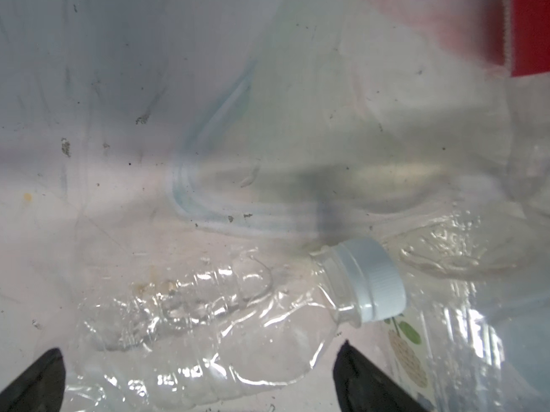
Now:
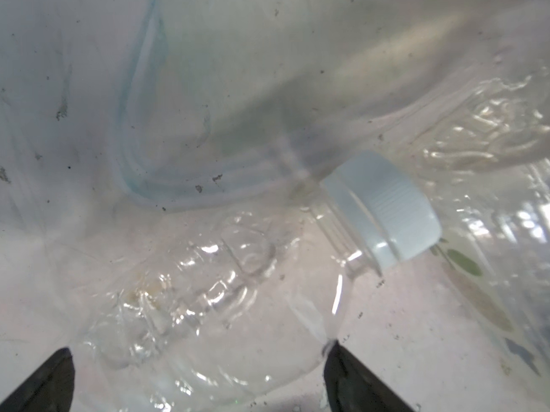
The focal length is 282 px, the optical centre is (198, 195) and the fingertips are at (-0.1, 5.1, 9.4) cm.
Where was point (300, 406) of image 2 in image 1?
out of view
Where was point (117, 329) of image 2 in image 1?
[115, 314]
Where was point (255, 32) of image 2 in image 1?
[312, 123]
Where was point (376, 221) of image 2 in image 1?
[368, 288]
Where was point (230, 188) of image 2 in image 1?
[255, 226]
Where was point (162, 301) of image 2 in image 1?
[166, 301]
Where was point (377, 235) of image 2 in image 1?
[366, 298]
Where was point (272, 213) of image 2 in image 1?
[280, 257]
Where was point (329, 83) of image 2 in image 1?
[349, 178]
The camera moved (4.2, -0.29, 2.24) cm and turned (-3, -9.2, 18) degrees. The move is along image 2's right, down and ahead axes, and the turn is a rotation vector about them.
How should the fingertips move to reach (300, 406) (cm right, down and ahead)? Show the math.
Same point in image 1: out of view, so can't triangulate
Depth ~ 15.0 cm
Right of the camera ~ 5.5 cm
Down from the camera ~ 10.4 cm
Offset = (right, down, depth) - fingertips = (5.5, 10.4, 15.0) - (-0.1, 5.1, 9.4) = (5.6, 5.3, 5.6) cm
Is that point where the fingertips would close? no
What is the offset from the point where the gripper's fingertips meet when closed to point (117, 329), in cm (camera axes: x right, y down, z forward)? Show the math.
Same point in image 1: (115, 314)
Lens distortion: small
Without the rotation = (115, 314) rotated by (3, 9.2, -18) degrees = (199, 307)
Shift in x = 199 - 117 = 82 px
Pixels from centre = 199 - 198 = 1 px
Depth = (focal length * move right - pixels from centre * move ahead) / shift = (282 * 4.2 - 1 * 2.24) / 82 = (1184.4 - 2.24) / 82 = 1182.16 / 82 = 14.4 cm
Right of the camera ~ -4.1 cm
Down from the camera ~ 6.3 cm
Offset = (right, down, depth) - fingertips = (-4.1, 6.3, 14.4) - (-0.1, 5.1, 9.4) = (-4.0, 1.2, 5.0) cm
Is that point where the fingertips would close? no
